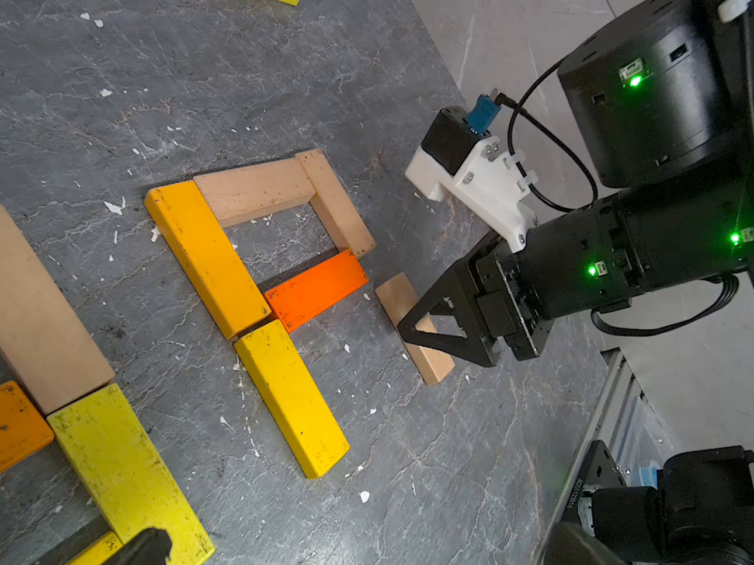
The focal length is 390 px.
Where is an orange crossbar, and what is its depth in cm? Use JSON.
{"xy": [336, 278], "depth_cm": 28.8}
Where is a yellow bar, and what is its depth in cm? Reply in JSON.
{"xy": [102, 436], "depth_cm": 17.3}
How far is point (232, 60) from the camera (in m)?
0.312
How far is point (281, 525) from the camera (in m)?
0.223
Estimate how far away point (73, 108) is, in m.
0.225
